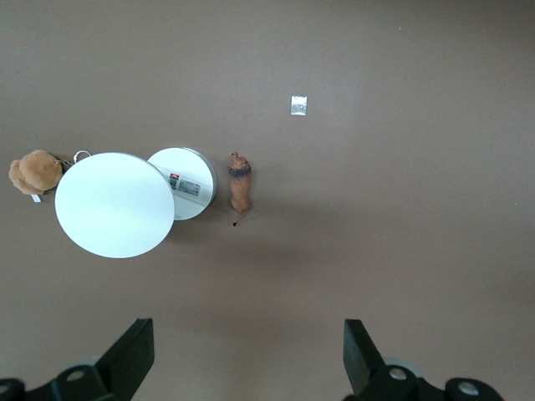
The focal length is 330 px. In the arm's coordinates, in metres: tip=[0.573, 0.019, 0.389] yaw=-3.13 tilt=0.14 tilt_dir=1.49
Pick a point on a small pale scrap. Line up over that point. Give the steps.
Small pale scrap: pixel (298, 100)
Where the gripper would land: (266, 188)
Error right in the picture ≈ 0.053 m
Error up in the picture ≈ 0.143 m
Picture right, in the arm's axes = (cos(yaw), sin(yaw)) = (cos(-3.13), sin(-3.13)) = (-1.000, -0.012)
Picture up, in the arm's axes = (-sin(yaw), cos(yaw)) = (0.012, -1.000)
Move = error right × picture right + error up × picture up = 0.053 × (-1.000, -0.012) + 0.143 × (0.012, -1.000) = (-0.051, -0.144) m
Goal = tip + move = (0.573, 0.019) + (-0.051, -0.144) = (0.522, -0.125) m
Length of the move = √((-0.051)² + (-0.144)²) = 0.153 m
Already lined up (within 0.02 m)? 0.153 ≥ 0.02, so no
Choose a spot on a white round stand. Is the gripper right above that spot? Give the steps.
White round stand: pixel (114, 200)
Where the gripper would land: (266, 188)
Error right in the picture ≈ -0.154 m
Error up in the picture ≈ 0.030 m (measured in the arm's xy plane; from this camera angle, the point appears below the landing spot)
Picture right, in the arm's axes = (cos(yaw), sin(yaw)) = (cos(-3.13), sin(-3.13)) = (-1.000, -0.012)
Picture up, in the arm's axes = (-sin(yaw), cos(yaw)) = (0.012, -1.000)
Move = error right × picture right + error up × picture up = -0.154 × (-1.000, -0.012) + 0.030 × (0.012, -1.000) = (0.154, -0.028) m
Goal = tip + move = (0.573, 0.019) + (0.154, -0.028) = (0.727, -0.009) m
Length of the move = √(0.154² + (-0.028)²) = 0.157 m
Lined up (within 0.02 m)? 0.157 ≥ 0.02, so no
